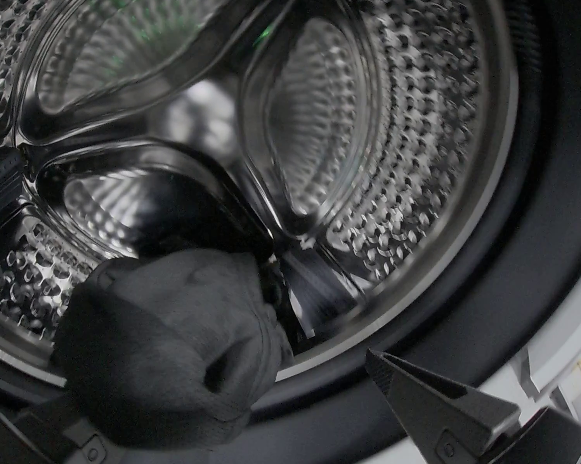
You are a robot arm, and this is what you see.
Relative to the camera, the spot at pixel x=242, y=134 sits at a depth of 0.219 metres.
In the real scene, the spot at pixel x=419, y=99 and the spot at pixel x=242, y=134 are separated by 0.233 metres, point to point.
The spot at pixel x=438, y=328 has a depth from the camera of 0.104 metres.
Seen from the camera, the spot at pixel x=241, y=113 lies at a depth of 0.206 metres.
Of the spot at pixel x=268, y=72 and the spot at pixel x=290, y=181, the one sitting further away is the spot at pixel x=290, y=181.
